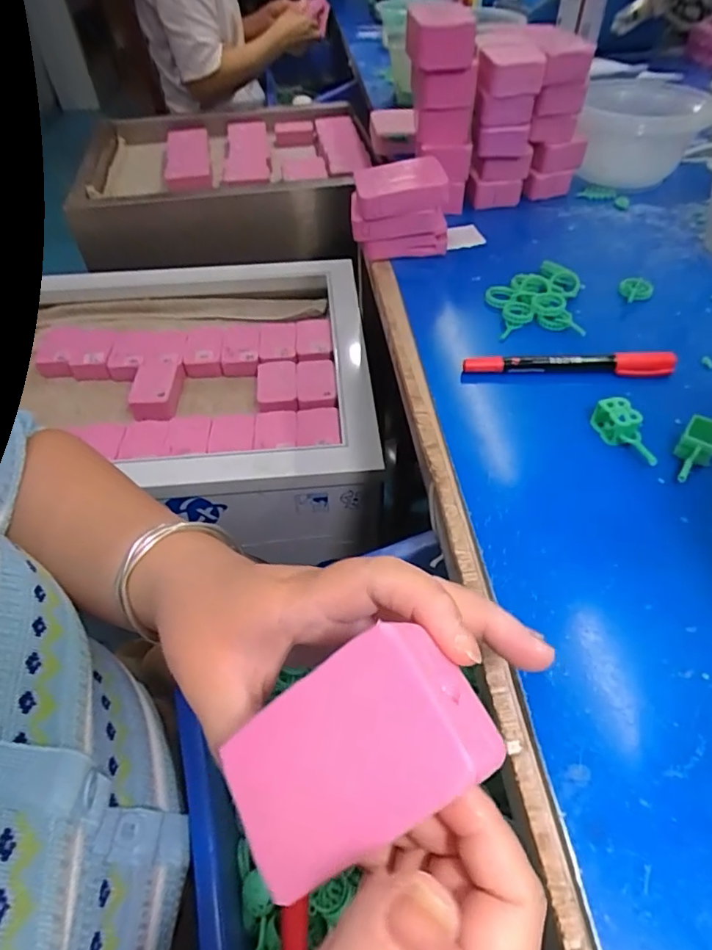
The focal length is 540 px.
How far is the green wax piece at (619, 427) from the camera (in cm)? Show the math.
Opposite edges: (598, 401), (656, 464)
Physical size across the line of sight ≈ 5.0 cm
Size in pixels = √((656 - 598)² + (464 - 401)²) = 86 px
Depth = focal length · physical size / size in pixels = 540 · 5.0 / 86 = 31.4 cm
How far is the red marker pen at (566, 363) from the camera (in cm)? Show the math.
Opposite edges: (462, 363), (676, 363)
Physical size across the line of sight ≈ 14.3 cm
Size in pixels = 676 - 462 = 214 px
Depth = focal length · physical size / size in pixels = 540 · 14.3 / 214 = 36.1 cm
